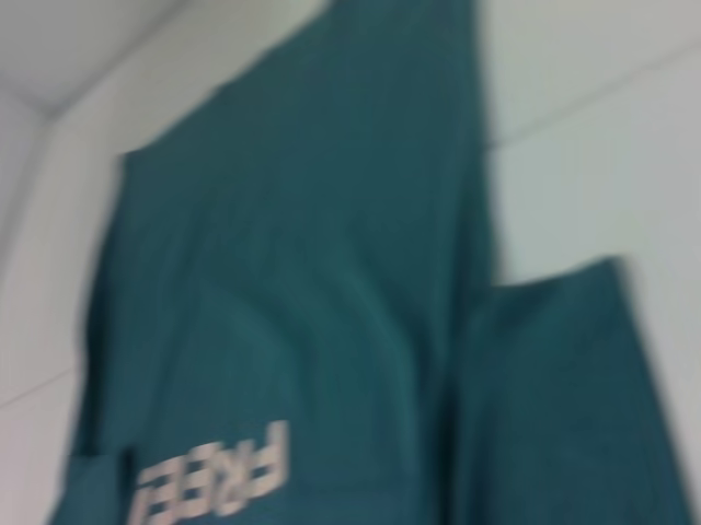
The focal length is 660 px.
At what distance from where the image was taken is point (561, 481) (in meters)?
0.322

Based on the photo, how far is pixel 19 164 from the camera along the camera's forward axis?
3.882 feet

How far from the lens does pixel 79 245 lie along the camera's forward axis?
87.9 centimetres

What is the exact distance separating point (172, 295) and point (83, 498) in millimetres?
197

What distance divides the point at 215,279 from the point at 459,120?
0.890ft

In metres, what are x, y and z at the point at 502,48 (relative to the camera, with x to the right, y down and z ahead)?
(0.105, -0.157, 0.484)

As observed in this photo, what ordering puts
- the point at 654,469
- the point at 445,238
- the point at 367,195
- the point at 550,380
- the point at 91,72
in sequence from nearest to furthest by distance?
the point at 654,469 → the point at 550,380 → the point at 445,238 → the point at 367,195 → the point at 91,72

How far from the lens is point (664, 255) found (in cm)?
33.4

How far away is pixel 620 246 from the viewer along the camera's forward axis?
0.352m

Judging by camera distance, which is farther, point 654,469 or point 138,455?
point 138,455

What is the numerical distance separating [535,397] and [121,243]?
1.922 ft

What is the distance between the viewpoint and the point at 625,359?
0.324 metres

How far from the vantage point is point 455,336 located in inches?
15.61

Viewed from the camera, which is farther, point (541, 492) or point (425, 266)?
point (425, 266)

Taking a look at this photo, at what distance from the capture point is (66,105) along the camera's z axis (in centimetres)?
121.8

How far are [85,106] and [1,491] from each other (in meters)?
0.655

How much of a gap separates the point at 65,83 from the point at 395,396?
102.2 centimetres

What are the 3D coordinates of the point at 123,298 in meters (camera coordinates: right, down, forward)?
(-0.254, 0.037, 0.723)

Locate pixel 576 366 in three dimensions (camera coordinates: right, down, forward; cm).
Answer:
(11.1, 5.2, 33.9)

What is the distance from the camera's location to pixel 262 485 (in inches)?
17.90

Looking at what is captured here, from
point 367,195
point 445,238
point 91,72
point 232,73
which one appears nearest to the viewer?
point 445,238

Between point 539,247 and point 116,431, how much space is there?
431mm

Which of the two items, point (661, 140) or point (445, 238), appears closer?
point (661, 140)
